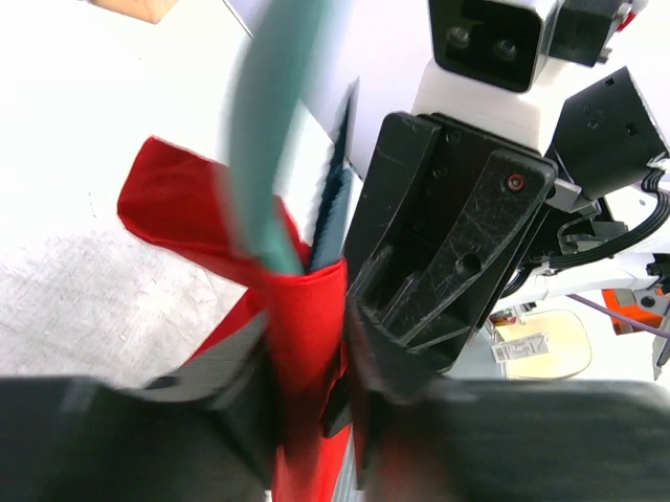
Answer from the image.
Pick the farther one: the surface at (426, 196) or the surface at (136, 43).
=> The surface at (136, 43).
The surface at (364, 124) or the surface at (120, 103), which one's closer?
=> The surface at (120, 103).
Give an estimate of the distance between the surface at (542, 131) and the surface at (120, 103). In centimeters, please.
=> Around 36.3 cm.
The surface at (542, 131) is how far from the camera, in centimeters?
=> Around 15.8 cm.
